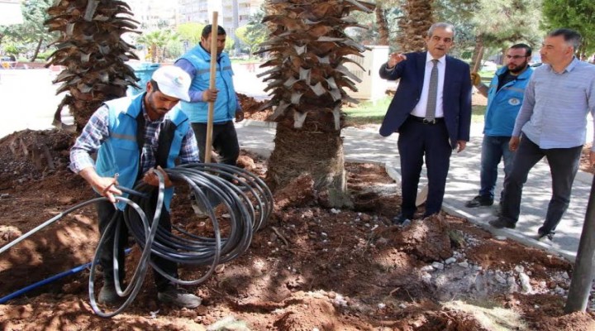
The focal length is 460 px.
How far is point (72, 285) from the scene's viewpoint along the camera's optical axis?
3713 mm

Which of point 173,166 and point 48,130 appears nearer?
point 173,166

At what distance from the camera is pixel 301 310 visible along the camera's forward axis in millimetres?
2863

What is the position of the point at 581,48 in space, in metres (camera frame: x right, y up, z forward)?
(5.78, 2.38, 9.43)

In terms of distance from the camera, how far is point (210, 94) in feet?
13.6

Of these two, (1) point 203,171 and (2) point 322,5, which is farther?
(2) point 322,5

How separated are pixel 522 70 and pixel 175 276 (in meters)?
3.99

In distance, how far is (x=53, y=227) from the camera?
14.0 feet

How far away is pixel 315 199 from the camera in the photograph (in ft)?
14.5

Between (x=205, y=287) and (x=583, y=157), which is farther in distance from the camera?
(x=583, y=157)

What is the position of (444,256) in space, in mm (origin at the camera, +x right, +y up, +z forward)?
(1212, -755, 3826)

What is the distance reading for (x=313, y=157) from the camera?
4645 mm

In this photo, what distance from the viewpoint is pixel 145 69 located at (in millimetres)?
9516

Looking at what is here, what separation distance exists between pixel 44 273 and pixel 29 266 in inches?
5.3

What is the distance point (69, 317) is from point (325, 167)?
2602 mm

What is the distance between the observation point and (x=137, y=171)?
3.14 meters

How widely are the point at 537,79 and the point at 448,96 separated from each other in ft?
2.62

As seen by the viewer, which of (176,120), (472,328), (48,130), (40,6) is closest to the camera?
(472,328)

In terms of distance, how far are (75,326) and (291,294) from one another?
145 centimetres

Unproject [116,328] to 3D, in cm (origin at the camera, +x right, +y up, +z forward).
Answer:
(-111, -100, 284)

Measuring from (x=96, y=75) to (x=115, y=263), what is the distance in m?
3.59

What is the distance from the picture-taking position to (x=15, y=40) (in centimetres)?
5456

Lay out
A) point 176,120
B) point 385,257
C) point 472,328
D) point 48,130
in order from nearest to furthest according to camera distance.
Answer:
1. point 472,328
2. point 176,120
3. point 385,257
4. point 48,130
